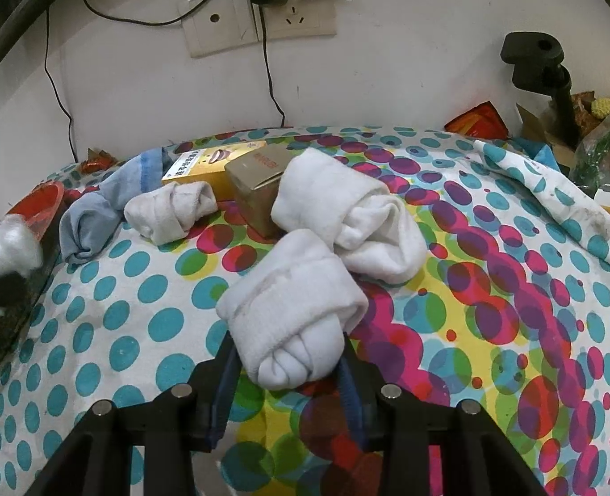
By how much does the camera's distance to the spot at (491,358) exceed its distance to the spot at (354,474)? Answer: 26 millimeters
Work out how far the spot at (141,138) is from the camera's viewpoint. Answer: 332 millimeters
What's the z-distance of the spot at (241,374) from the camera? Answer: 119 millimeters
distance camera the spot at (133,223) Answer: 179 millimeters
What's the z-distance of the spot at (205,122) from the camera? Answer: 317 millimeters
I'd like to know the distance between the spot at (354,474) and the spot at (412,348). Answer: 65 millimeters
